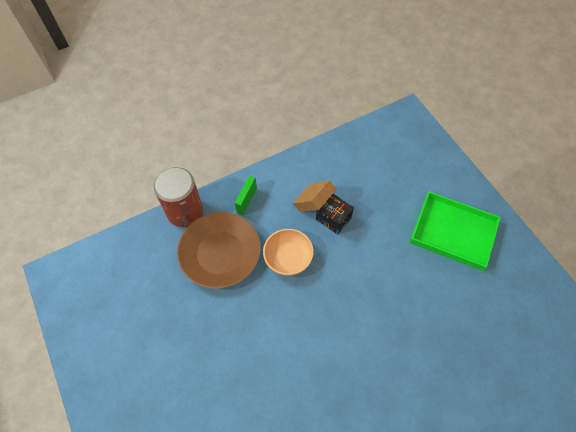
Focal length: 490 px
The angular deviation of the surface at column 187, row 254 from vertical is 57°.
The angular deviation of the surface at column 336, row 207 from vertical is 90°.
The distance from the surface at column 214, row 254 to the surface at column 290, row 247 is 14 centimetres.
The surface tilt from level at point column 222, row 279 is 31°.
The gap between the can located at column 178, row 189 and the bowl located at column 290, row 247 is 15 centimetres.
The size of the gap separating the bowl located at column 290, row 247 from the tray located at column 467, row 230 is 19 centimetres.
